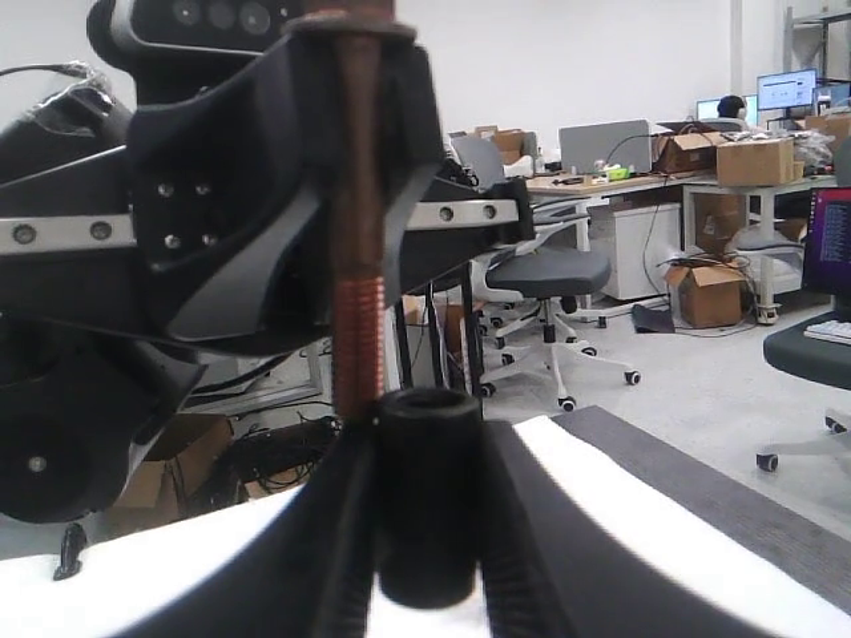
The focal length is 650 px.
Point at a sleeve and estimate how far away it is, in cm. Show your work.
Position in the image: (426, 491)
Endpoints: (427, 388), (432, 607)
Apparent size = √((432 − 427)² + (607 − 388)²) = 219 px
Physical size ≈ 3.5 cm
Depth = focal length × physical size ÷ apparent size = 650 × 3.5 ÷ 219 = 10.4 cm
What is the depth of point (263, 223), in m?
0.12
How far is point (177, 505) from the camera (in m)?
1.89
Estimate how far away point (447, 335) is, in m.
2.72
